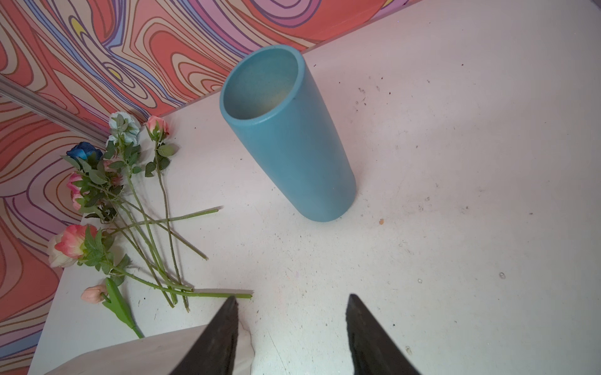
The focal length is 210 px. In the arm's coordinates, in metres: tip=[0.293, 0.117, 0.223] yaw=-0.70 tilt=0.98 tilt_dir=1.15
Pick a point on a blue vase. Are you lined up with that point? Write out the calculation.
Blue vase: at (292, 146)
Going straight down, the gripper lands at: (353, 302)
Gap right in the image: about -0.010 m
Gap up in the image: about 0.104 m
Image right, in the arm's axes = (cos(yaw), sin(yaw)) = (cos(-0.70), sin(-0.70)) = (0.765, -0.644)
Image up, in the arm's axes = (-sin(yaw), cos(yaw)) = (0.644, 0.765)
Move = gap right * image right + gap up * image up = -0.010 * (0.765, -0.644) + 0.104 * (0.644, 0.765) = (0.059, 0.086) m
Target = tip + move = (0.293, 0.117) + (0.059, 0.086) = (0.352, 0.203) m
Distance to move = sqrt(0.059^2 + 0.086^2) = 0.104 m
Lined up (within 0.02 m)? 0.104 >= 0.02, so no
